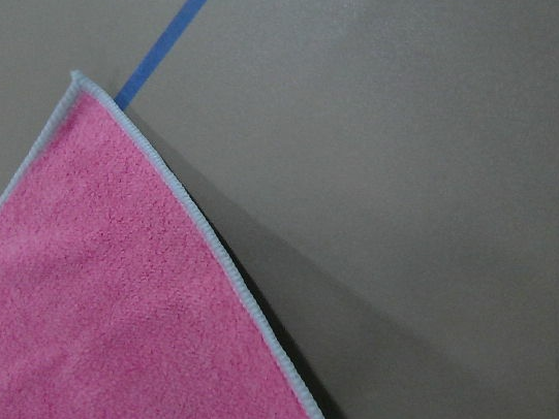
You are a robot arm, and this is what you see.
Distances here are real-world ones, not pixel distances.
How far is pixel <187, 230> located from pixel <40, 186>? 105mm
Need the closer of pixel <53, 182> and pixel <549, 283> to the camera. pixel <549, 283>
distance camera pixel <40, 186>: 276mm
